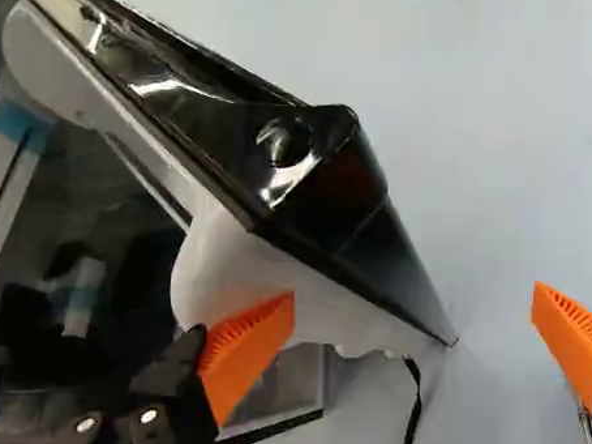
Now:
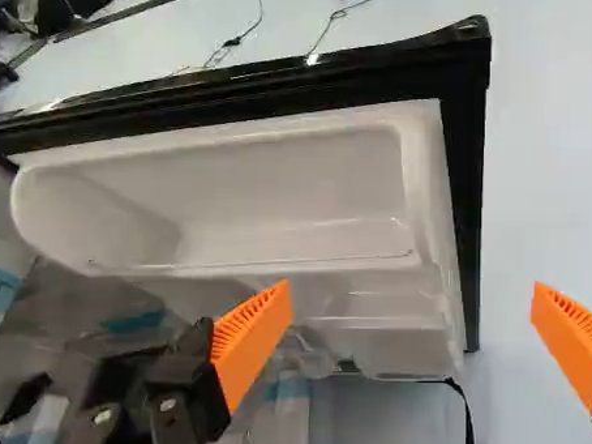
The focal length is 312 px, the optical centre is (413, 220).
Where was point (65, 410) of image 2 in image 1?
[106, 272]
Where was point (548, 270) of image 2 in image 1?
[560, 183]
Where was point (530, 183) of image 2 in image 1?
[552, 96]
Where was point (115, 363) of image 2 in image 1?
[147, 238]
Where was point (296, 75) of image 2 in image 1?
moved
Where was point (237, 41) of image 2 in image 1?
out of view
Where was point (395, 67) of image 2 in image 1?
moved
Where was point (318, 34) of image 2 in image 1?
out of view
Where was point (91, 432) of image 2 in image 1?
on the gripper
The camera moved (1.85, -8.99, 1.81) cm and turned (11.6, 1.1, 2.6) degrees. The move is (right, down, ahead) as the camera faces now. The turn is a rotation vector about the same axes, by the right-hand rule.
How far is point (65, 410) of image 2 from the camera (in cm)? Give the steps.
Same point in image 1: (106, 272)
Lens distortion: too large to triangulate
Depth: about 50.4 cm
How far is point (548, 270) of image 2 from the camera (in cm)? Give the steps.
Same point in image 1: (560, 183)
Lens distortion: small
Without the rotation = (560, 183) rotated by (-11.6, -1.1, -2.6) degrees = (552, 240)
Disparity in y = 240 - 270 = -30 px
Pixels from centre = 240 - 220 = 20 px
Depth = (focal length * move down - pixels from centre * move ahead) / disparity = (312 * (-8.99) - 20 * 1.81) / (-30) = (-2804.88 - 36.2) / (-30) = -2841.08 / (-30) = 94.7 cm
